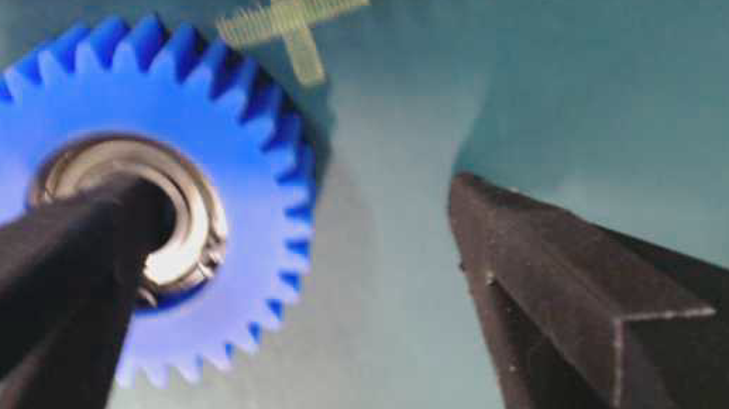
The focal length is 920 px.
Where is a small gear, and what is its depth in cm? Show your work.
Location: (253, 155)
Edges: (7, 67), (285, 306)
Size in the image = √((285 − 7)² + (306 − 67)²) = 367 px
Actual size ≈ 6.4 cm
Distance = focal length × actual size / size in the image = 920 × 6.4 / 367 = 16.0 cm
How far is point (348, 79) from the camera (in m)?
0.158
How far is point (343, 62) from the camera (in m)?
0.157
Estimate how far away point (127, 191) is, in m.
0.146
